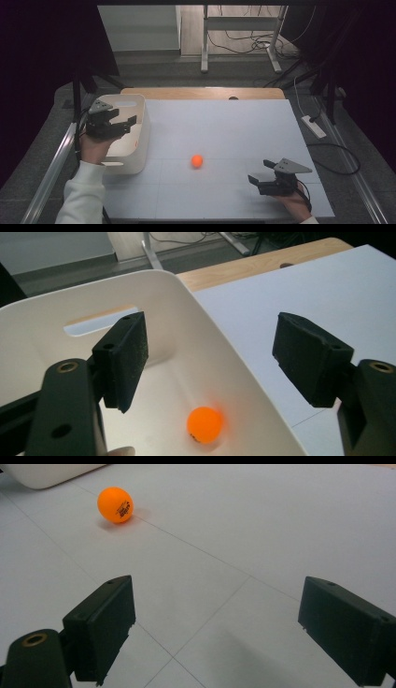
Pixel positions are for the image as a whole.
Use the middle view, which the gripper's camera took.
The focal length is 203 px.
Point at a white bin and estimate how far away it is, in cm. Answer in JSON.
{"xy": [42, 332], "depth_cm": 21.0}
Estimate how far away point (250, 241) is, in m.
2.009
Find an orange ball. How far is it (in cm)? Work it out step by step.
Position in the image: (204, 424)
Opposite edges: (188, 417), (220, 431)
Size in pixels = √((220 - 188)² + (431 - 417)²) = 35 px
Real size ≈ 4.2 cm
Distance from the camera = focal length × real size / size in pixels = 203 × 4.2 / 35 = 24.4 cm
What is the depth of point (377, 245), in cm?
115.5
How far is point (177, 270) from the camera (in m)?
1.670
